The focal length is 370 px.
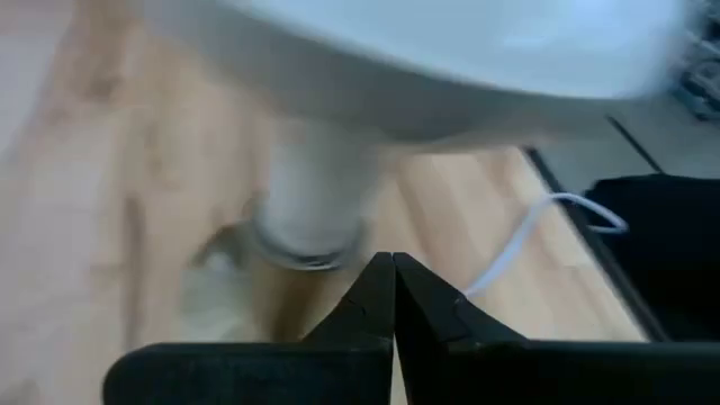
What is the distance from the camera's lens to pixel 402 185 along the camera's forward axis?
0.852 feet

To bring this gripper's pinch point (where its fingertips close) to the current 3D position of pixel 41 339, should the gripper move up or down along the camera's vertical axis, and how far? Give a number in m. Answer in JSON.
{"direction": "down", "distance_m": 0.035}

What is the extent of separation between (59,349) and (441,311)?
164 mm

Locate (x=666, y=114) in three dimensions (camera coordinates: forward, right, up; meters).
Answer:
(2.320, 1.953, 0.591)

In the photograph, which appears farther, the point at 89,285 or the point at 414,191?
the point at 414,191

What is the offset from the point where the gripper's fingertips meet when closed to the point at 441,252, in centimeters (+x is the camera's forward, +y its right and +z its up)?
(12.2, 4.0, -1.1)

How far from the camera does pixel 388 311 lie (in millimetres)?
68

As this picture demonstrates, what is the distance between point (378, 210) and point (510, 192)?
117mm

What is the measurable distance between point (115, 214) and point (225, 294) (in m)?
0.073

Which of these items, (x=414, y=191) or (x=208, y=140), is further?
(x=414, y=191)

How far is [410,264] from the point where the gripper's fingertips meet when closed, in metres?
0.018

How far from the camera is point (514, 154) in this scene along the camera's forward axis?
1.062ft

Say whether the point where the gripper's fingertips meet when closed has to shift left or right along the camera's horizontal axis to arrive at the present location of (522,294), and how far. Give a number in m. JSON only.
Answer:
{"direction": "right", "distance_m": 0.091}

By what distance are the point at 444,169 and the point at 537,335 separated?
0.132 meters

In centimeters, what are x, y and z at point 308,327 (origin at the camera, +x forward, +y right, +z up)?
(18.0, -2.7, -6.0)

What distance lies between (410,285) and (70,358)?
15.1 cm

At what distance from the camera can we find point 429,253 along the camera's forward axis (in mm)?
229

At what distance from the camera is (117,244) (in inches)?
7.04

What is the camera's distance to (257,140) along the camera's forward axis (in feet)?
0.815

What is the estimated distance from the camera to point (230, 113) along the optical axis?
257mm

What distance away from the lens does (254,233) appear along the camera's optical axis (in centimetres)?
20.3

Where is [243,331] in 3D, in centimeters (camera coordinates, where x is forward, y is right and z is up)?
(17.1, -5.6, -5.9)

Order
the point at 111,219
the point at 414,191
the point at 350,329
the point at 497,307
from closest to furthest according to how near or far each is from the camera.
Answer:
the point at 350,329, the point at 111,219, the point at 497,307, the point at 414,191

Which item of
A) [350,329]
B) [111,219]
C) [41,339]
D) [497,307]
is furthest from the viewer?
[497,307]

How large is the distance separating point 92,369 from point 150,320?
2.6 cm

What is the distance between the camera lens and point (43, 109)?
8.45 inches

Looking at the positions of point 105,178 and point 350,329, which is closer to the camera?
point 350,329
